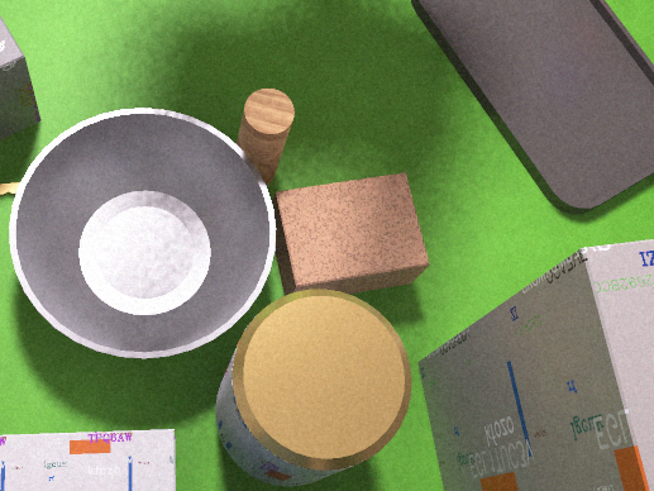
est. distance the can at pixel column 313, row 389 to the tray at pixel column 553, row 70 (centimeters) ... 29.0
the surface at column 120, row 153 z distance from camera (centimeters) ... 48.5
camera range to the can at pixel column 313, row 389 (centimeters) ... 37.4
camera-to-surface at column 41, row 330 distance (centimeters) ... 47.0
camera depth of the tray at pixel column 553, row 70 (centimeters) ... 56.9
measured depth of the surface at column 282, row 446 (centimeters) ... 36.5
